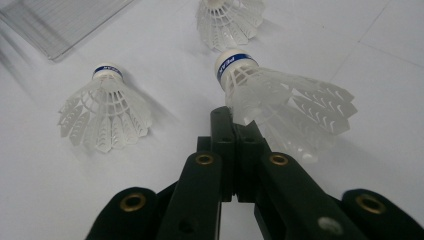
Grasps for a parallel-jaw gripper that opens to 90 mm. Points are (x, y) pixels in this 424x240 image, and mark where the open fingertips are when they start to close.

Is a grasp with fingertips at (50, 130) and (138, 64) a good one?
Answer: No

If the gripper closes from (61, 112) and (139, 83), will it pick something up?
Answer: Yes

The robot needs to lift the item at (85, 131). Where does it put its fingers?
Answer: [[78, 65], [119, 132]]

